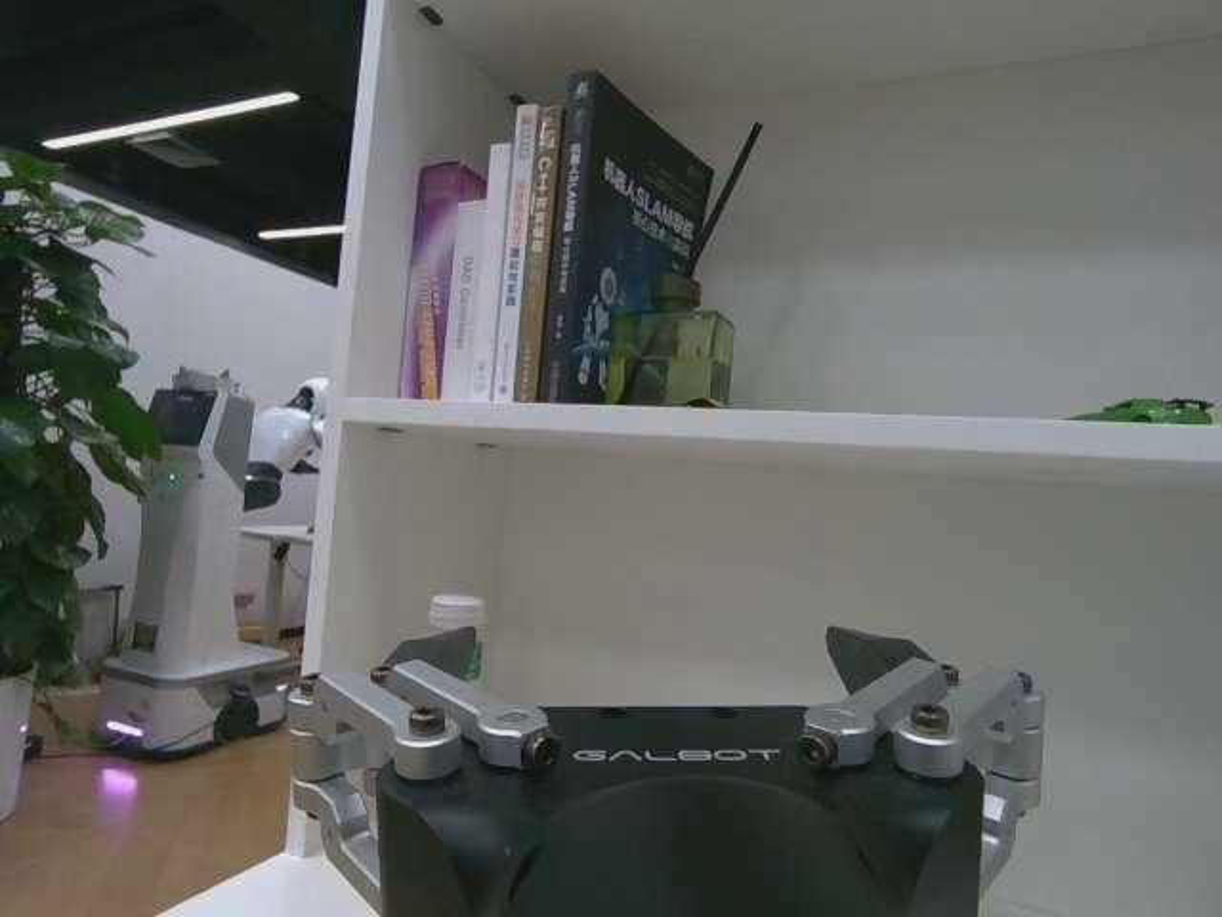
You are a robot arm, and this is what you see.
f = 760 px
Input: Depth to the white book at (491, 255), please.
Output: About 582 millimetres.
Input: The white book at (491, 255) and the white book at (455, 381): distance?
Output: Just about 102 millimetres.
